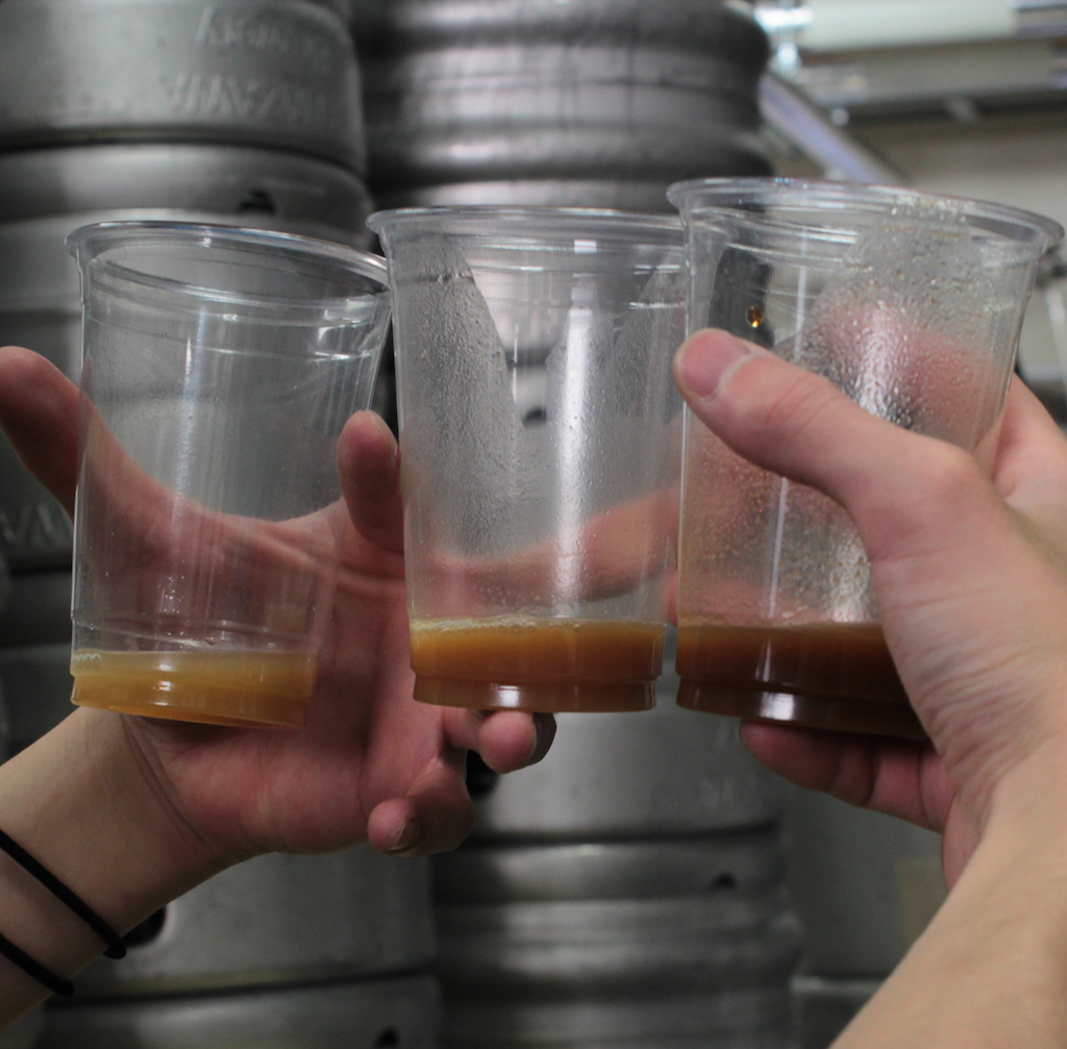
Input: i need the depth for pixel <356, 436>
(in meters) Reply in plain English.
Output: The estimated depth of pixel <356, 436> from the camera is 0.565 meters.
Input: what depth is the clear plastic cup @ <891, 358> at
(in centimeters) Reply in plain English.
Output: The distance from the camera to the clear plastic cup @ <891, 358> is 50.3 centimeters.
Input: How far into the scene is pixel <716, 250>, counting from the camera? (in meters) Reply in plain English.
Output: The z-distance from the camera to pixel <716, 250> is 0.511 meters.
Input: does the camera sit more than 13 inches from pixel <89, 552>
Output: yes
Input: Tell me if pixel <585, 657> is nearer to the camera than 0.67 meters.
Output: yes
